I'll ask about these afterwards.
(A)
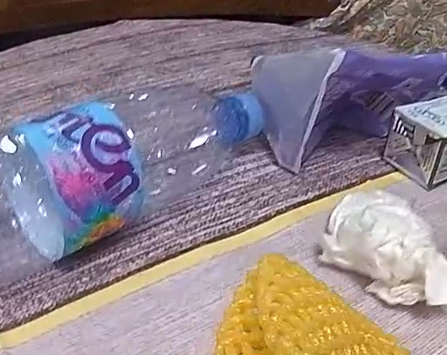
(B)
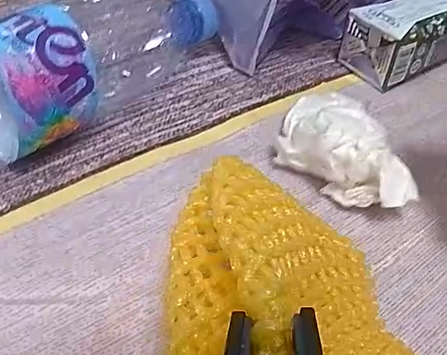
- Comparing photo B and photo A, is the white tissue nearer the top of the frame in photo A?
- No
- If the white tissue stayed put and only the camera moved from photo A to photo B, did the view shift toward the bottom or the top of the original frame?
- The bottom
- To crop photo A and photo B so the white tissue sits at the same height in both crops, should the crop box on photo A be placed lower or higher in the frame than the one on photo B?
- Lower
